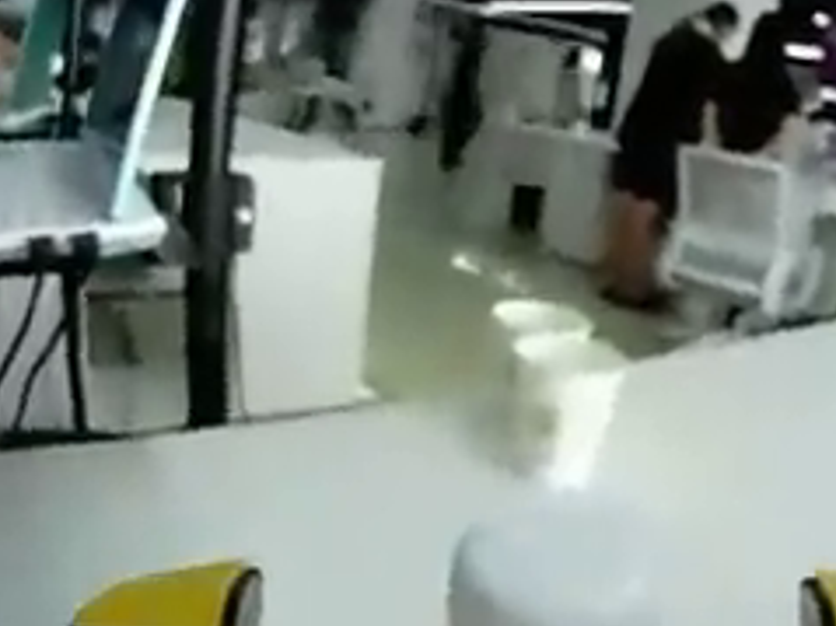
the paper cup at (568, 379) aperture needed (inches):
2.5
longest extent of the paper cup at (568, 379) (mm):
93
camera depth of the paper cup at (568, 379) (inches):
17.6
